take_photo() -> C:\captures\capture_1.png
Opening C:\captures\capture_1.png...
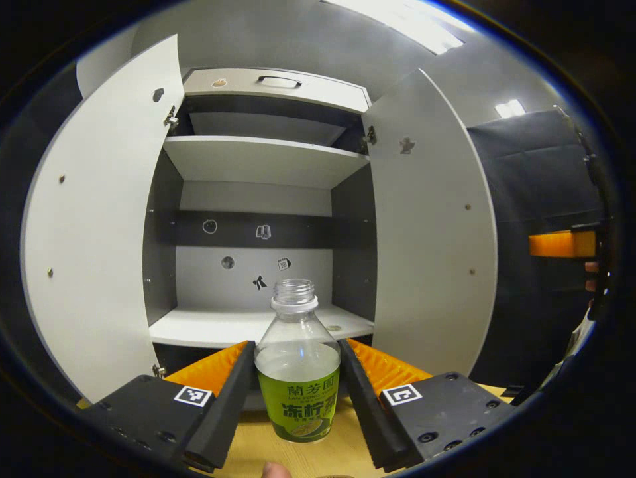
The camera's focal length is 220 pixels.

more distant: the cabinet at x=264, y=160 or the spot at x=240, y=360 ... the cabinet at x=264, y=160
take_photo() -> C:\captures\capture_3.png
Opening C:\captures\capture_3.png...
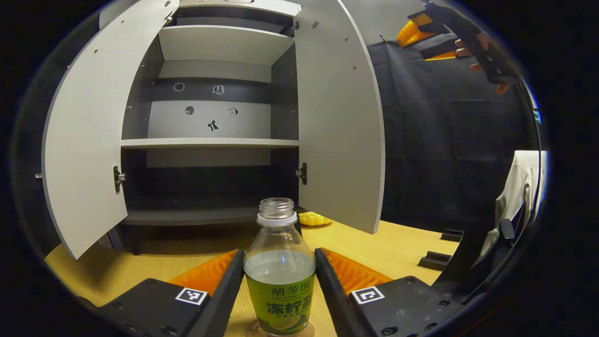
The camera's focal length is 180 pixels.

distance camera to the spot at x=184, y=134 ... 54.9 cm
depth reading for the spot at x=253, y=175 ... 65.9 cm
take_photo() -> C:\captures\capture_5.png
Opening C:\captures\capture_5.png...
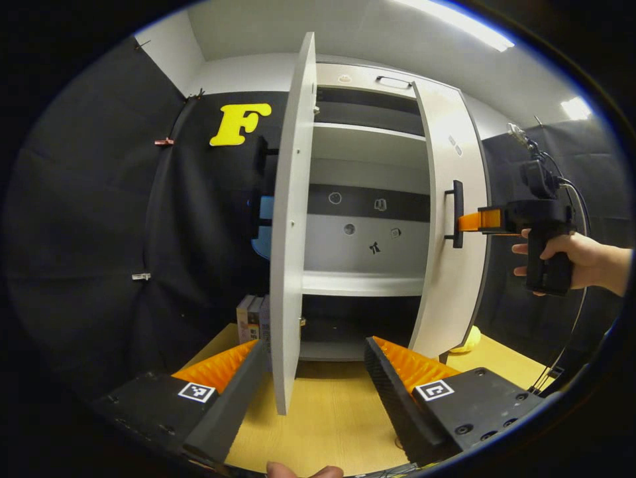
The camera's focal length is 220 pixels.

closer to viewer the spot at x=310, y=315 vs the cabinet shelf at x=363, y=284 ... the cabinet shelf at x=363, y=284
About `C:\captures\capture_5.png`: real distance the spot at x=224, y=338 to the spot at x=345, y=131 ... 91.6 cm
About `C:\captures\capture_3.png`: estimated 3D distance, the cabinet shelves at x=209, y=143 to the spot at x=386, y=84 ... 122.7 cm
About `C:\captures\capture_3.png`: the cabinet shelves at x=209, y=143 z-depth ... 35.3 cm
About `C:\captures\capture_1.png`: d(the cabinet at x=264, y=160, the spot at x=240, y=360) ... 49.4 cm
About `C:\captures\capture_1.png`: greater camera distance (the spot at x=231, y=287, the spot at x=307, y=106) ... the spot at x=231, y=287
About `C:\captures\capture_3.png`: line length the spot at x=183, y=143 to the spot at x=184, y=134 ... 29.2 cm
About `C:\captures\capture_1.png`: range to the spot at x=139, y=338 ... 21.3 cm
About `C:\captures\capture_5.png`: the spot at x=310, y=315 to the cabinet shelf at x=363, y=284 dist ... 27.7 cm
